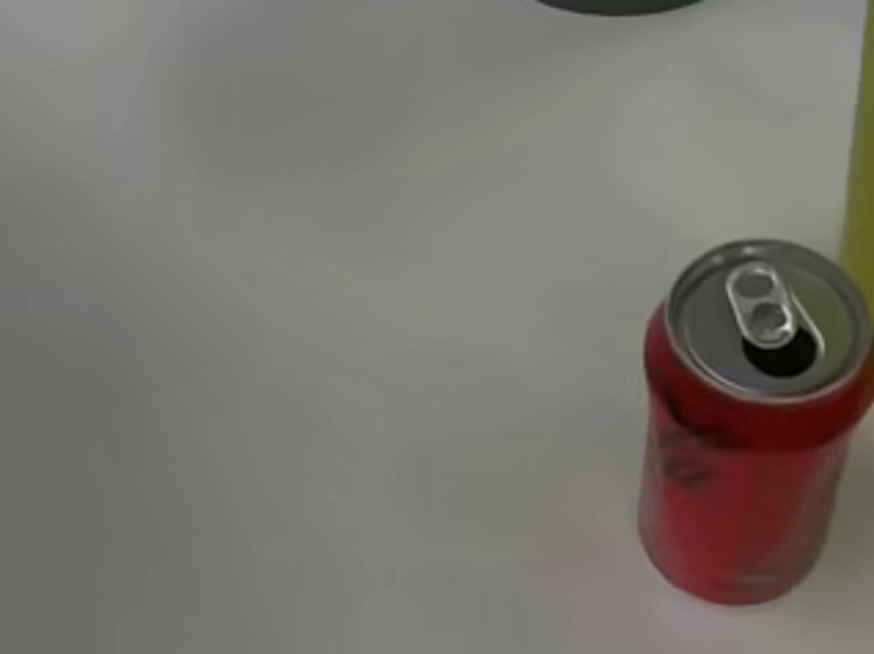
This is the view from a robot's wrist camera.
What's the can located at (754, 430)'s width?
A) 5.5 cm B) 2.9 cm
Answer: A
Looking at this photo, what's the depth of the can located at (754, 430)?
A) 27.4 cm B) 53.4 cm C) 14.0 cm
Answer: A
